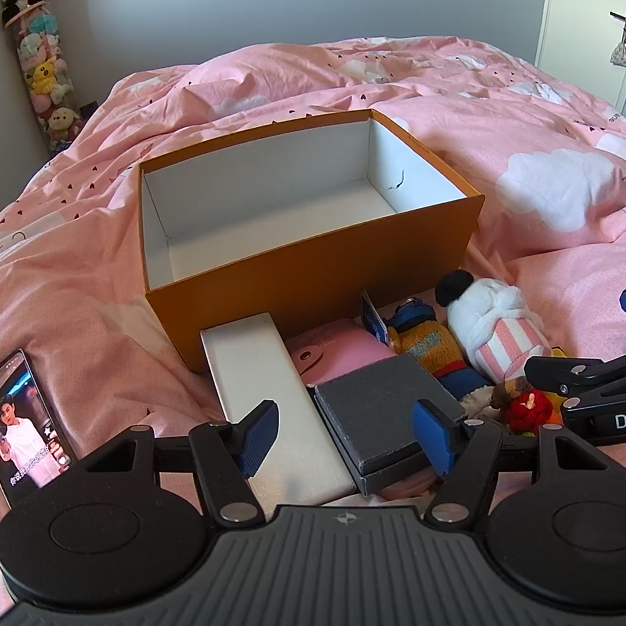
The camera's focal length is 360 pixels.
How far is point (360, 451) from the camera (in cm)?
19.2
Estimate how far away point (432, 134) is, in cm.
43.9
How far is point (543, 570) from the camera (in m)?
0.04
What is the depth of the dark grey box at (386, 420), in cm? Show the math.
Actual span ≈ 7.7 cm
Edge pixels: (335, 444), (448, 392)
Span in the image = sqrt((448 - 335)^2 + (444 - 392)^2) = 124 px
Distance = focal length * actual span / span in the image = 360 * 7.7 / 124 = 22.4 cm
